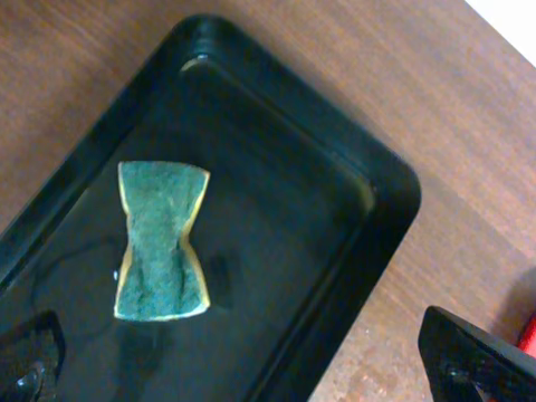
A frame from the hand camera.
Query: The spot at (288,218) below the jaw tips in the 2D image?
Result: No.
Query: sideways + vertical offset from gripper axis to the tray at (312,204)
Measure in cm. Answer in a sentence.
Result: In gripper coordinates, pointing the fingers straight at the tray at (312,204) calls for a shift of 4.9 cm right and 4.5 cm down.
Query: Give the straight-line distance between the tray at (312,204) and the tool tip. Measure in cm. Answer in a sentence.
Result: The fingertips are 17.6 cm from the tray at (312,204).
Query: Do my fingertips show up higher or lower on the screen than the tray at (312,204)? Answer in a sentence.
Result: In the image, the fingertips appear lower than the tray at (312,204).
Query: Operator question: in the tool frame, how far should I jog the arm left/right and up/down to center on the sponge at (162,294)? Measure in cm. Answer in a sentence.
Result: To center the sponge at (162,294) on the tool axis, the gripper moves 4.6 cm left and 6.7 cm down.
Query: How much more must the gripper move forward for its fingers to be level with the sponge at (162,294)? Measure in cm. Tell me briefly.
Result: Still 9.2 cm.
